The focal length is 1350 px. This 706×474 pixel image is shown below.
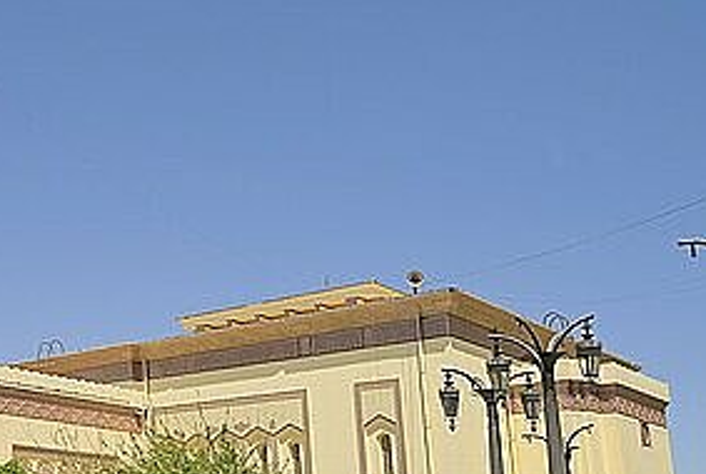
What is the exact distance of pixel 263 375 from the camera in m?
40.1

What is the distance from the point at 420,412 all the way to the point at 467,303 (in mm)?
3365

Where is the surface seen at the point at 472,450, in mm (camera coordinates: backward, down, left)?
(-37418, 5815, -3225)

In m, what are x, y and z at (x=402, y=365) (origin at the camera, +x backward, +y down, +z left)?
(-37.25, 3.51, -1.33)

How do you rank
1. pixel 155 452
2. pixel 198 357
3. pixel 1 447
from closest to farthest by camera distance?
pixel 155 452 → pixel 1 447 → pixel 198 357

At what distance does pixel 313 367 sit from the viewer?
39.2 meters

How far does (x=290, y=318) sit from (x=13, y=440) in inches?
358

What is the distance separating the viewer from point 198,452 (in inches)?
1066

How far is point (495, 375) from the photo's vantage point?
20.6 metres

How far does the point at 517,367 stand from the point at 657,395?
770 centimetres

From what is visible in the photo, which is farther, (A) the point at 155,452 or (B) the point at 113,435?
(B) the point at 113,435

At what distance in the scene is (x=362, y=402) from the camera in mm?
37873

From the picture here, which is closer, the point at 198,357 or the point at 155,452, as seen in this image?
the point at 155,452

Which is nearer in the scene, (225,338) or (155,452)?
(155,452)

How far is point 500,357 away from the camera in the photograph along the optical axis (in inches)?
813

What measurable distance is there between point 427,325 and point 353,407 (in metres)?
3.27

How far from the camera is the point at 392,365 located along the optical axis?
37470 mm

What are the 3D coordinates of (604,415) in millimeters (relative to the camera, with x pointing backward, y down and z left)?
(-42851, 5512, -7726)

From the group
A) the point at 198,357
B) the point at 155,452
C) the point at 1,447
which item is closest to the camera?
the point at 155,452

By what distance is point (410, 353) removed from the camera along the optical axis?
37230mm

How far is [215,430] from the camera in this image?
131 ft

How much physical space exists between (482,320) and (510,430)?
328 cm

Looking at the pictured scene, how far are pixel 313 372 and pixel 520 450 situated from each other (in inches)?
250
